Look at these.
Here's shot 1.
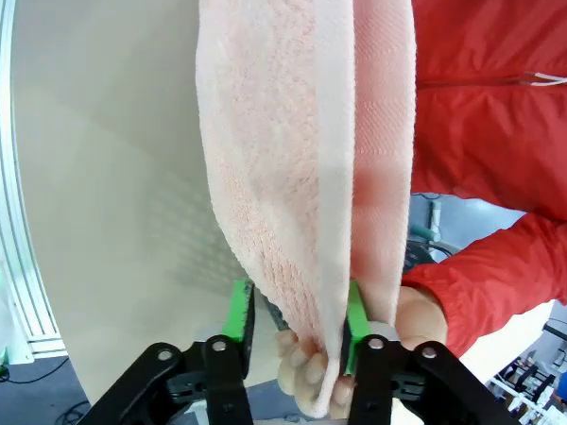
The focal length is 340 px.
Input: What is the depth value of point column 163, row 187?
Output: 484 millimeters
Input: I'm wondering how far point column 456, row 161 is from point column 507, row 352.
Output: 1233 millimeters
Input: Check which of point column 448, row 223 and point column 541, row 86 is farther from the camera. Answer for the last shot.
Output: point column 448, row 223
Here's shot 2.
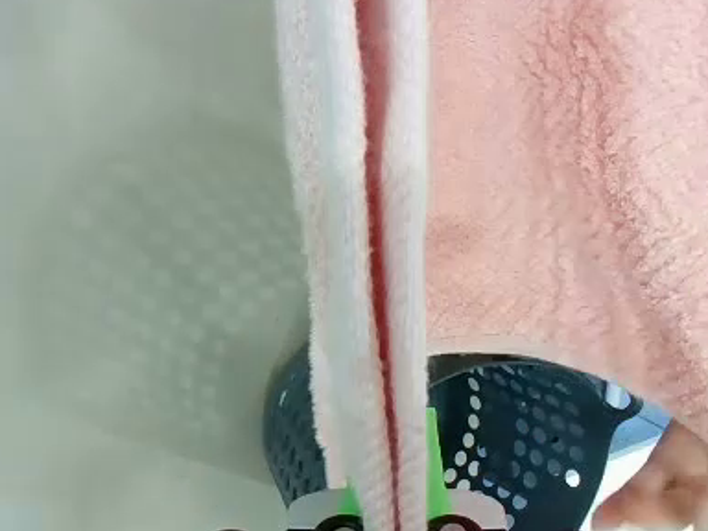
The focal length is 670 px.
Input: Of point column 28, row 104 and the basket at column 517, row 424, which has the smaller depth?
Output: point column 28, row 104
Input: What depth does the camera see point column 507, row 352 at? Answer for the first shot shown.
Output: 1175 millimeters
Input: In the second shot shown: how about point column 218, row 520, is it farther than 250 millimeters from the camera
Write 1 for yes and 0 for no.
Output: 1
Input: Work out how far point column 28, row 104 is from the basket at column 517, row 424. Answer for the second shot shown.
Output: 475 millimeters
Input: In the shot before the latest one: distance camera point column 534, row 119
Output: 324 millimeters
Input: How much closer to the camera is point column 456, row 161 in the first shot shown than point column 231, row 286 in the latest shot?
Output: 78 millimeters
